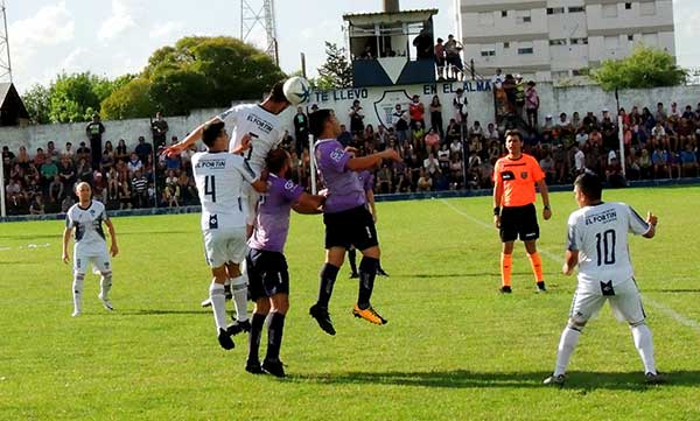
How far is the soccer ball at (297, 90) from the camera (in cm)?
1071.1
